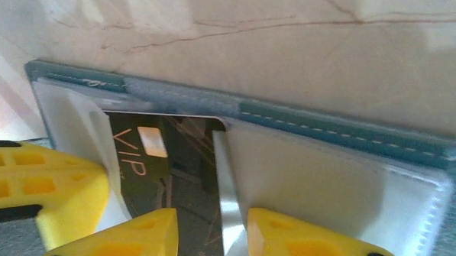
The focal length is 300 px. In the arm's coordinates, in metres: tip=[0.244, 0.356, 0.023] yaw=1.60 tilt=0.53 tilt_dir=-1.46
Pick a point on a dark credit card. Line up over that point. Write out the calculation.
Dark credit card: pixel (177, 163)
Where the gripper would land: (221, 211)
Offset right in the picture ≈ -0.016 m
Offset up in the picture ≈ 0.013 m
Picture right, in the arm's axes = (cos(yaw), sin(yaw)) = (cos(1.60), sin(1.60)) = (-0.029, 1.000)
Picture up, in the arm's axes = (-sin(yaw), cos(yaw)) = (-1.000, -0.029)
Move = offset right · picture right + offset up · picture up = -0.016 · (-0.029, 1.000) + 0.013 · (-1.000, -0.029) = (-0.013, -0.016) m
New position = tip + move = (0.244, 0.356) + (-0.013, -0.016) = (0.231, 0.340) m
Distance to move = √((-0.013)² + (-0.016)²) = 0.021 m
Lined up to begin with (within 0.02 m)? 0.021 ≥ 0.02, so no
